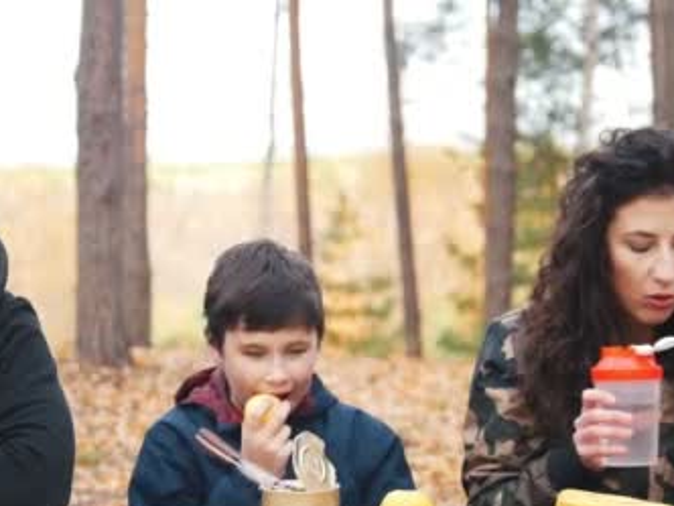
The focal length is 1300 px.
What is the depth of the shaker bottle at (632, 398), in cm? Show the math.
Edge pixels: (626, 346), (626, 467)
True span ~ 24.3 cm
Apparent span = 467 - 346 = 121 px
Depth = focal length * true span / apparent span = 1300 * 24.3 / 121 = 261.1 cm
